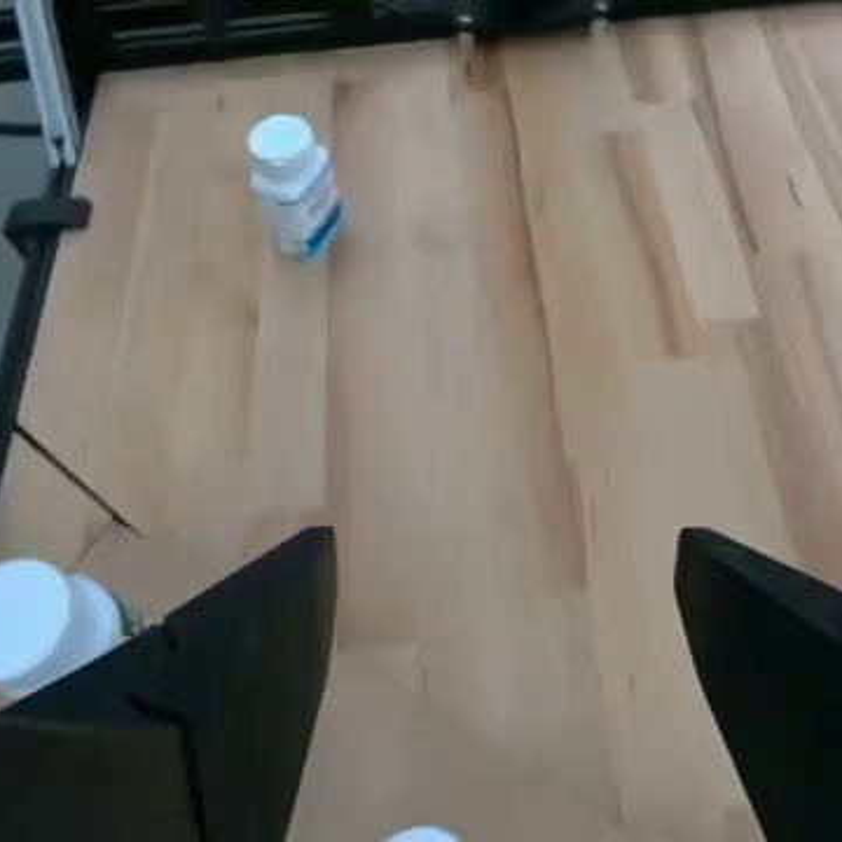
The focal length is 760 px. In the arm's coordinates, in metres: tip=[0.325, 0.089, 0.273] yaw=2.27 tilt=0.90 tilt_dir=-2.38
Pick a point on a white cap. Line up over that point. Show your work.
White cap: at (279, 141)
Going straight down, the gripper lands at: (512, 766)
Offset right in the image ≈ -0.126 m
Offset up in the image ≈ 0.340 m
Image right, in the arm's axes = (cos(yaw), sin(yaw)) = (cos(2.27), sin(2.27)) = (-0.644, 0.765)
Image up, in the arm's axes = (-sin(yaw), cos(yaw)) = (-0.765, -0.644)
Move = offset right · image right + offset up · image up = -0.126 · (-0.644, 0.765) + 0.340 · (-0.765, -0.644) = (-0.179, -0.315) m
Target = tip + move = (0.325, 0.089) + (-0.179, -0.315) = (0.146, -0.226) m
Length of the move = √((-0.179)² + (-0.315)²) = 0.362 m
Lined up before moving (within 0.02 m)? 0.362 ≥ 0.02, so no
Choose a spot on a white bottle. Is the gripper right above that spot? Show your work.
White bottle: at (295, 188)
Going straight down, the gripper lands at: (512, 766)
Offset right in the image ≈ -0.120 m
Offset up in the image ≈ 0.325 m
Image right, in the arm's axes = (cos(yaw), sin(yaw)) = (cos(2.27), sin(2.27)) = (-0.644, 0.765)
Image up, in the arm's axes = (-sin(yaw), cos(yaw)) = (-0.765, -0.644)
Move = offset right · image right + offset up · image up = -0.120 · (-0.644, 0.765) + 0.325 · (-0.765, -0.644) = (-0.171, -0.301) m
Target = tip + move = (0.325, 0.089) + (-0.171, -0.301) = (0.154, -0.212) m
Length of the move = √((-0.171)² + (-0.301)²) = 0.346 m
Lined up (within 0.02 m)? 0.346 ≥ 0.02, so no
